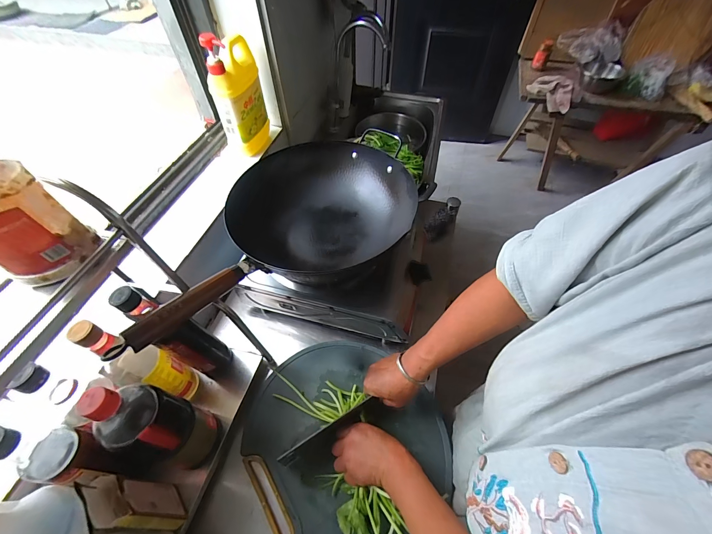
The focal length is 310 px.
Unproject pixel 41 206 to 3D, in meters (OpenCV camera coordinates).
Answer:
(-0.297, -0.057, 0.295)

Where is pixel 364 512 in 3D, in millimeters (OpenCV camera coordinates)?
(13, 365, 466)

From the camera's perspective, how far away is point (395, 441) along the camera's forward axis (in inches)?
18.45

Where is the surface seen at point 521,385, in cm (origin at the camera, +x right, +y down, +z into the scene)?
(14.1, 10.0, 26.5)

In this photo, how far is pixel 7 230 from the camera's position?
11.14 inches

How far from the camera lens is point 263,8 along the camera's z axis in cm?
65.0

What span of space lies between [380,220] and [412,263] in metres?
0.115

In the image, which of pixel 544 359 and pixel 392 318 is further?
pixel 392 318

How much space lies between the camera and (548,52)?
6.003ft

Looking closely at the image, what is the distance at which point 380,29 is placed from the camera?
871 millimetres

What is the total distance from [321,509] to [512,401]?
0.387 metres

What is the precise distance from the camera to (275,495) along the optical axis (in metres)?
0.498

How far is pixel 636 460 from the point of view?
17.3 cm

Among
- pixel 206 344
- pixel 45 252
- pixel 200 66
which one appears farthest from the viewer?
pixel 200 66

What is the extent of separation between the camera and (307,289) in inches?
23.67

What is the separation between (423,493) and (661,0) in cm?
260.6

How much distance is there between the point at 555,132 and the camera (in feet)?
6.358

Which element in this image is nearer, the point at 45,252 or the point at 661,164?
the point at 661,164

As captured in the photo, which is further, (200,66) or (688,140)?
(688,140)

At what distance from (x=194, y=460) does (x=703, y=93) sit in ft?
8.726

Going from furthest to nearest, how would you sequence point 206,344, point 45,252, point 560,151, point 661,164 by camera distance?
point 560,151 > point 206,344 > point 45,252 > point 661,164

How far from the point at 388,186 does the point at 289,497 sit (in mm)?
580

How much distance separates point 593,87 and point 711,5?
70.1cm
